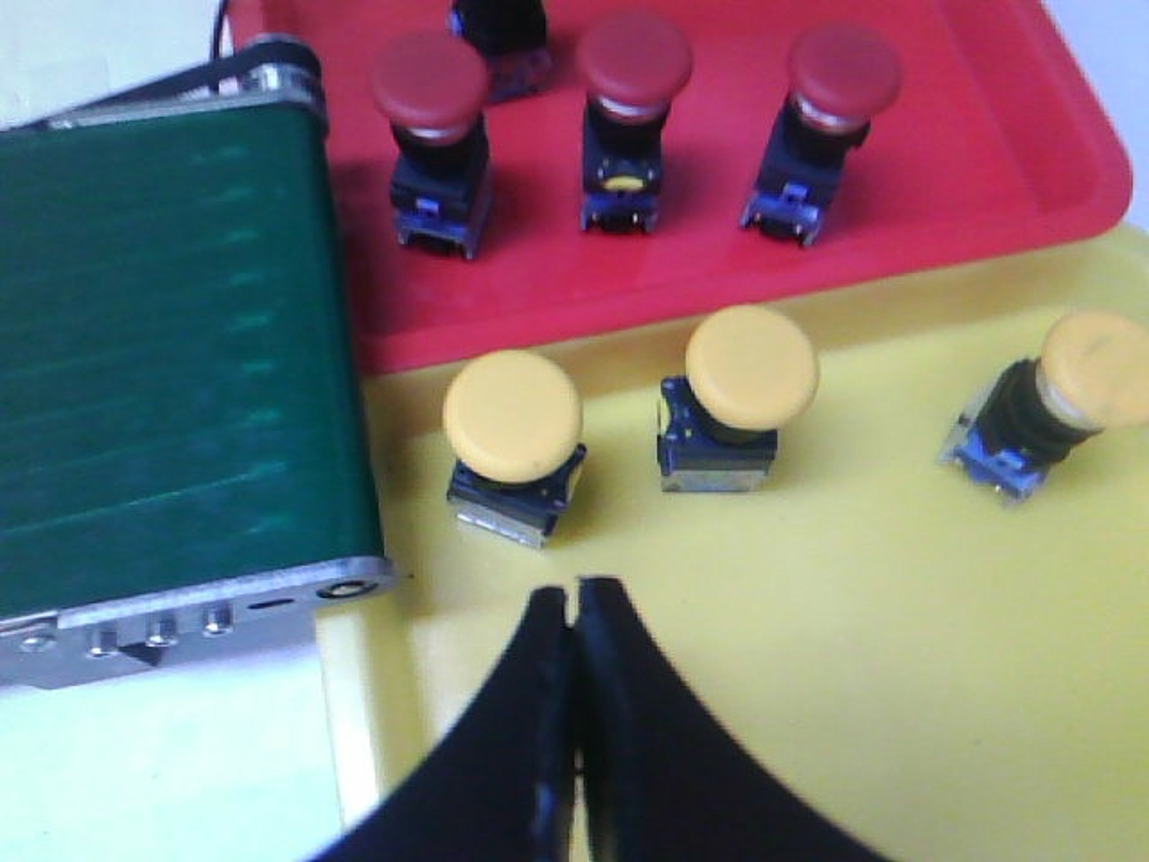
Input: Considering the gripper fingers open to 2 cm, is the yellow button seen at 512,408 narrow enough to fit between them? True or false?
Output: false
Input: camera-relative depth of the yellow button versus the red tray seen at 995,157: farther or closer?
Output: closer
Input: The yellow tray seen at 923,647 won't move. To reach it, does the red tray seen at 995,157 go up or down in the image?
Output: down
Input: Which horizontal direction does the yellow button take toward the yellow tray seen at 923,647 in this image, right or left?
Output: right
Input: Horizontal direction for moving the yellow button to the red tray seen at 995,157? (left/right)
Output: right
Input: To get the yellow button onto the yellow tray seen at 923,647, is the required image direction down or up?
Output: down
